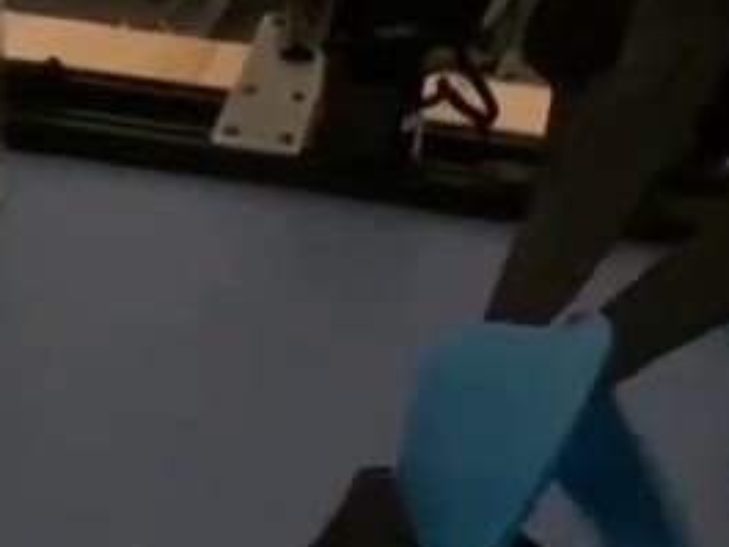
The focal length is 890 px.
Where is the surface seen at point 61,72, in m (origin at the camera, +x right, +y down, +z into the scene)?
(-0.176, -0.116, 0.525)

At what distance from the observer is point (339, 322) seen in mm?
415

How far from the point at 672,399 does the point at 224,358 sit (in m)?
0.201

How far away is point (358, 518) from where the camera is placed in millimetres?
90

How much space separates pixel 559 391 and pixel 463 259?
37.6 cm

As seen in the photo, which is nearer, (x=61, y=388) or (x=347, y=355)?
(x=61, y=388)

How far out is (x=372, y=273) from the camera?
44.9 centimetres

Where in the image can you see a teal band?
(488, 457)

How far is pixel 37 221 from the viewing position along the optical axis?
1.475 ft

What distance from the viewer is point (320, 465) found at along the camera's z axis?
342mm

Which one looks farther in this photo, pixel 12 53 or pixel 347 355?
pixel 12 53

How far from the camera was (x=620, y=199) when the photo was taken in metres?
0.117

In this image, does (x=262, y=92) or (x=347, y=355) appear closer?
(x=347, y=355)

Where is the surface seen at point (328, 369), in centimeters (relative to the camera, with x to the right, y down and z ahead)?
(-1.6, 4.2, 38.7)

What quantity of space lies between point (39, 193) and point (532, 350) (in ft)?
1.366

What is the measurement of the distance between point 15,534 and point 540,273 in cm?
24.5

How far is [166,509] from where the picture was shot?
315 mm

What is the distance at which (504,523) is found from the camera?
0.083 meters
